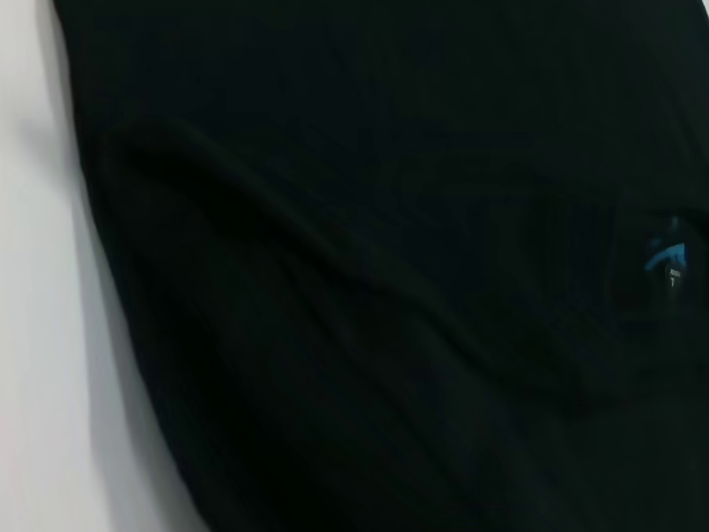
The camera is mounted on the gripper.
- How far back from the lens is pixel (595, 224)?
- 0.351 metres
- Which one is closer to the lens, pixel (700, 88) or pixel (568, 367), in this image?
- pixel (568, 367)
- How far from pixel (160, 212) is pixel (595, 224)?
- 0.204 metres
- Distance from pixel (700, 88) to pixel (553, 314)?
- 0.277 metres
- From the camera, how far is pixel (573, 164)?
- 0.363 metres
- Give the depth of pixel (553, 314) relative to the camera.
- 0.302 metres
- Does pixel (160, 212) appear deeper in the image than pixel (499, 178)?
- no
